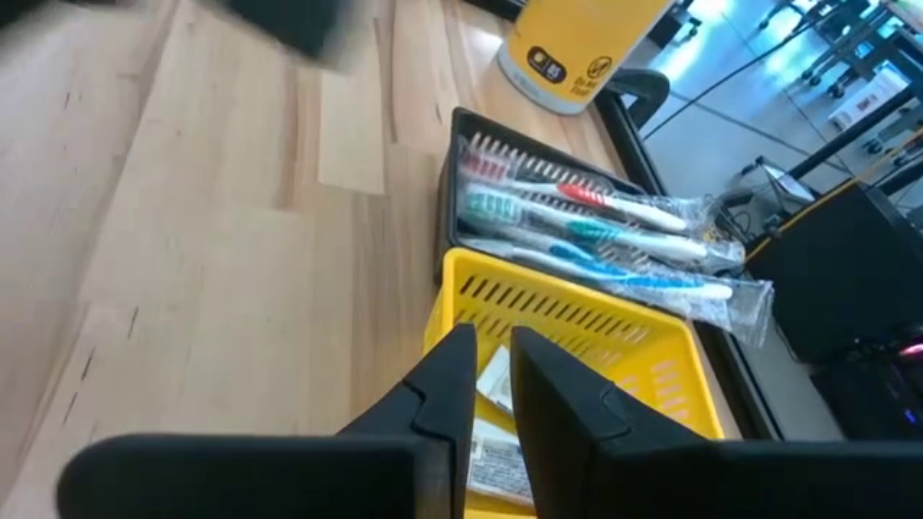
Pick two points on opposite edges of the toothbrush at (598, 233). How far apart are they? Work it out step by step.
Real size ≈ 14.8 cm
Endpoints: (466, 198), (696, 259)
Size in pixels = √((696 − 466)² + (259 − 198)²) = 238 px
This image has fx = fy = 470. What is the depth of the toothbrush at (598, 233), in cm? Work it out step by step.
Distance from the camera = focal length × real size ÷ size in pixels = 470 × 14.8 ÷ 238 = 29.2 cm
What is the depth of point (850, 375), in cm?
192.3
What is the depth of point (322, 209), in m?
0.263
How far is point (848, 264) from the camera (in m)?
1.883
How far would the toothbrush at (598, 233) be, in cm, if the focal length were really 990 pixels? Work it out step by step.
Distance from the camera = focal length × real size ÷ size in pixels = 990 × 14.8 ÷ 238 = 61.6 cm
